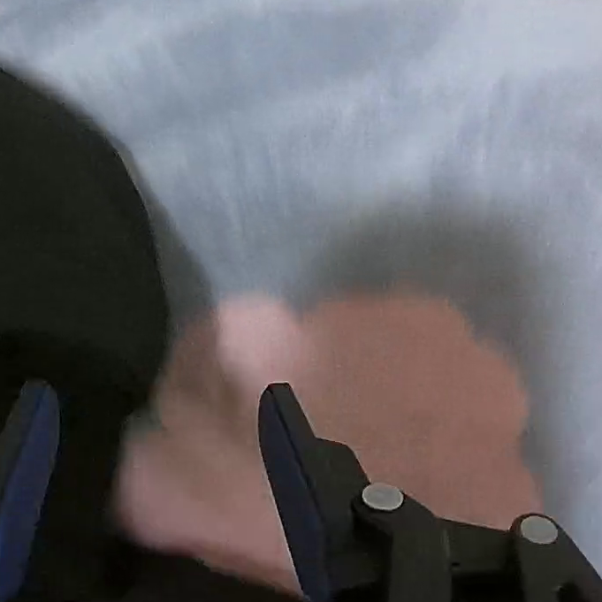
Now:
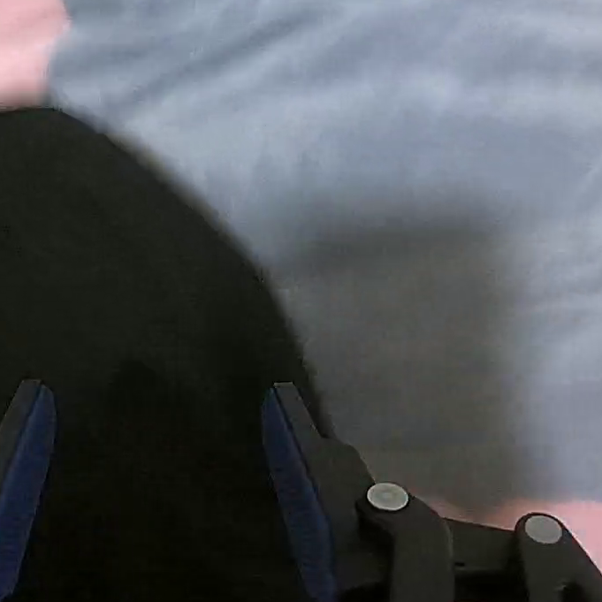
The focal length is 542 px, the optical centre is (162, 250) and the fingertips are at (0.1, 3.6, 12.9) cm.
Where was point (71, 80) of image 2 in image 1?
out of view
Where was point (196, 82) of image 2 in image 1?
[87, 23]
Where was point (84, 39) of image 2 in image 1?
[3, 5]
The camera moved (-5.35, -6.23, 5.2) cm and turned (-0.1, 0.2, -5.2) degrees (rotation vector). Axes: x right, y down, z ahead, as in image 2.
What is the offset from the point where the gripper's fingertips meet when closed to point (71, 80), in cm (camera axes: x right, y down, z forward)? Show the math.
In image 1: out of view, so can't triangulate
Estimated depth ≈ 28.7 cm
Right of the camera ≈ -5.1 cm
Down from the camera ≈ -9.4 cm
From the fingertips = (right, down, depth) − fingertips = (-5.1, -9.4, 28.7) − (0.1, 3.6, 12.9) = (-5.2, -13.0, 15.8) cm
Would closing now pinch that exact spot? no
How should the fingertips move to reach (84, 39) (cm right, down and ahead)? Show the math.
In image 1: (3, 5)
Lens distortion: too large to triangulate
Estimated depth ≈ 29.7 cm
Right of the camera ≈ -4.6 cm
Down from the camera ≈ -12.4 cm
From the fingertips = (right, down, depth) − fingertips = (-4.6, -12.4, 29.7) − (0.1, 3.6, 12.9) = (-4.7, -16.0, 16.8) cm
Would closing now pinch that exact spot? no
